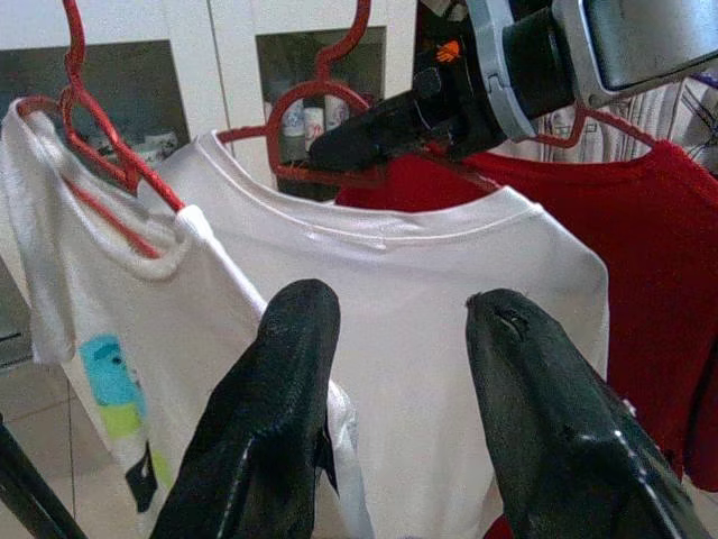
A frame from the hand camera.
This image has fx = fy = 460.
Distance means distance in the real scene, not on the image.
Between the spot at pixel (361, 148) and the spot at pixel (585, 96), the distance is 11.5 cm.
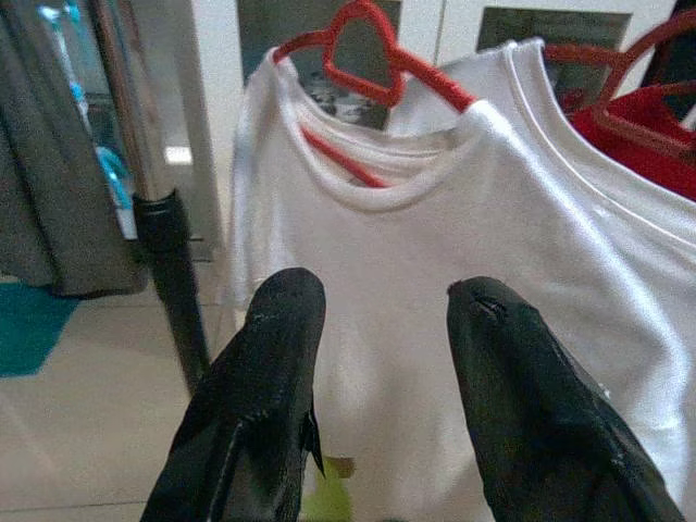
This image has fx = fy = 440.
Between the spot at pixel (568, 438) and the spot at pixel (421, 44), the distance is 73.1 cm.
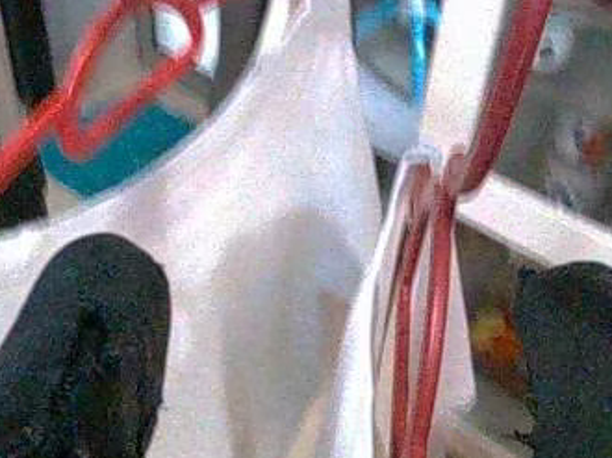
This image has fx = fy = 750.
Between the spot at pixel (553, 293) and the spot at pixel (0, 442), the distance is 6.7 cm.
